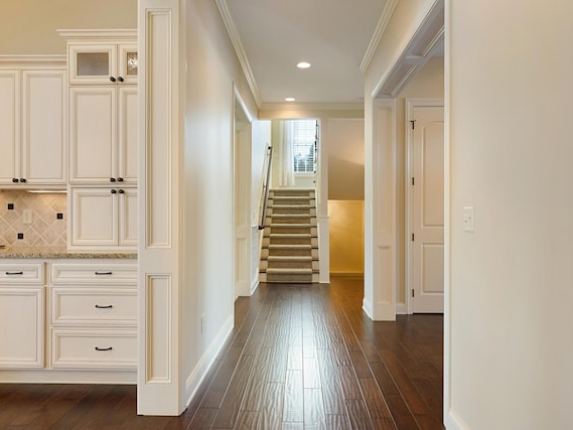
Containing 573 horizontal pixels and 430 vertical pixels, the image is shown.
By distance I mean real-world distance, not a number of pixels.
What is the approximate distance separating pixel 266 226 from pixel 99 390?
5.28 meters

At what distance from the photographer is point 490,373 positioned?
1.59 meters

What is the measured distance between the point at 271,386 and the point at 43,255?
174 cm

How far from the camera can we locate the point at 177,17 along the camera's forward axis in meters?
2.23

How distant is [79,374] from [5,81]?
2198 mm

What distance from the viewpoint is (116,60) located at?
9.39 ft

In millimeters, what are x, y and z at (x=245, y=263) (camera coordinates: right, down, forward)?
(-586, 688, 5569)

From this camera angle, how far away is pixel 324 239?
6.54m

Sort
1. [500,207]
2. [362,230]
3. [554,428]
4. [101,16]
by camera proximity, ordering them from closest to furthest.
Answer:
[554,428] → [500,207] → [101,16] → [362,230]

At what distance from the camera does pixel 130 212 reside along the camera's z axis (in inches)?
112

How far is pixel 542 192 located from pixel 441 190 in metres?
3.40

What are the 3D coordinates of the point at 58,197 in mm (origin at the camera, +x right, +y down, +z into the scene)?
(-1847, -139, 3204)

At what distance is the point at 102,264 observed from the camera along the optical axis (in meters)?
2.62

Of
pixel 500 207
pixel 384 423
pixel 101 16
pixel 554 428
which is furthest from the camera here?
pixel 101 16

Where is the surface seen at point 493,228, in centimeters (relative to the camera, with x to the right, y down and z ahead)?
(84, 5, 156)

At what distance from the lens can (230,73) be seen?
386 cm

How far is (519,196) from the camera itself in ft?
4.52

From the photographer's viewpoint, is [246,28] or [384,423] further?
[246,28]

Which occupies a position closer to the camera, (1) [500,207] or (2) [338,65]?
(1) [500,207]

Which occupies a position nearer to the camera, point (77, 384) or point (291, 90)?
point (77, 384)

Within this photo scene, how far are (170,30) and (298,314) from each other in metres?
3.24

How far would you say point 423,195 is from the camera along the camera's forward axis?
14.8ft

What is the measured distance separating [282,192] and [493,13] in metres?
7.88
